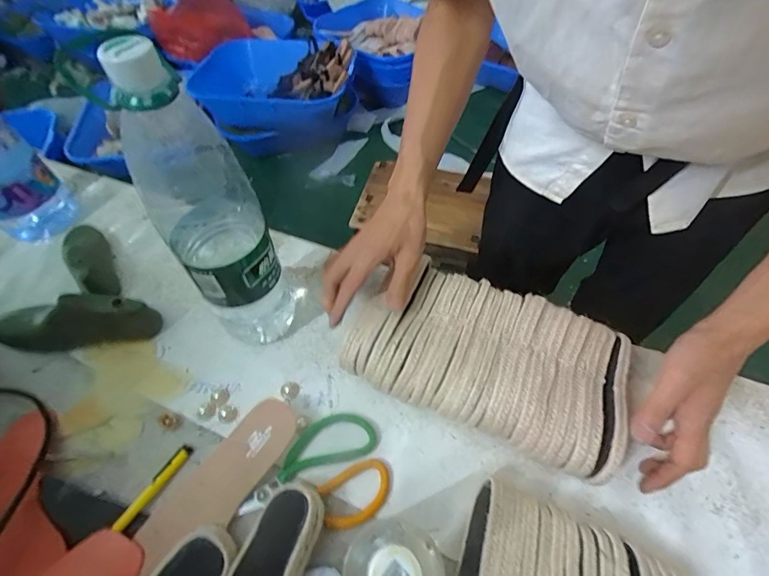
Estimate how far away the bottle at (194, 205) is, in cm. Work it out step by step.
Edges: (116, 35), (272, 343)
True size ≈ 33.4 cm
Apparent size = √((272 − 116)² + (343 − 35)²) = 345 px
Focal length ≈ 400 px
Depth = focal length × true size ÷ apparent size = 400 × 33.4 ÷ 345 = 38.7 cm
